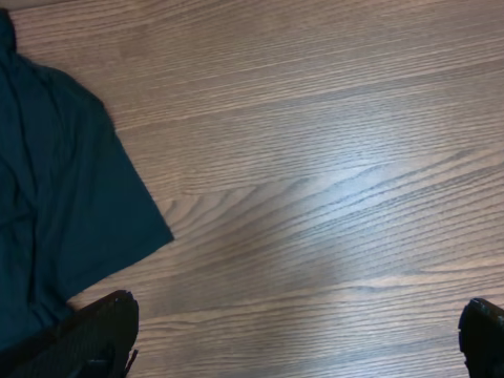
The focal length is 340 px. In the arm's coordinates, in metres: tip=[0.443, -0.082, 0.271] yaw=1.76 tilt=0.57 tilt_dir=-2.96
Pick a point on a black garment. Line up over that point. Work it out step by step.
Black garment: at (63, 219)
Spot straight below the gripper: (299, 250)
Gap right in the image ≈ -0.256 m
Gap up in the image ≈ 0.029 m
Image right, in the arm's axes = (cos(yaw), sin(yaw)) = (cos(1.76), sin(1.76)) = (-0.188, 0.982)
Image up, in the arm's axes = (-sin(yaw), cos(yaw)) = (-0.982, -0.188)
Move = gap right × image right + gap up × image up = -0.256 × (-0.188, 0.982) + 0.029 × (-0.982, -0.188) = (0.020, -0.257) m
Target = tip + move = (0.443, -0.082) + (0.020, -0.257) = (0.463, -0.339) m
Distance to move = √(0.020² + (-0.257)²) = 0.258 m
Lined up to begin with (within 0.02 m)? 0.258 ≥ 0.02, so no
